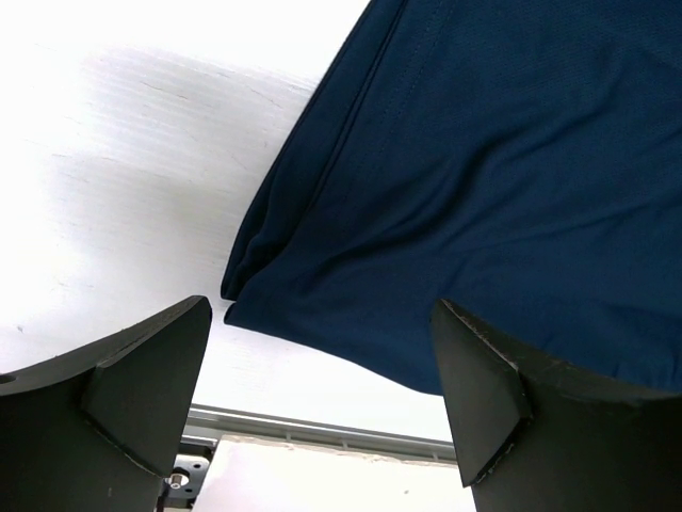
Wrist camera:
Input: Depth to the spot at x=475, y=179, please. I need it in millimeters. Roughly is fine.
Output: Roughly 225 millimeters from the viewpoint.
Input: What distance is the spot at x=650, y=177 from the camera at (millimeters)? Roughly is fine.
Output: It's roughly 231 millimeters from the lens.
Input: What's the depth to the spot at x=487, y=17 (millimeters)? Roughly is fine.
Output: That's 184 millimeters.
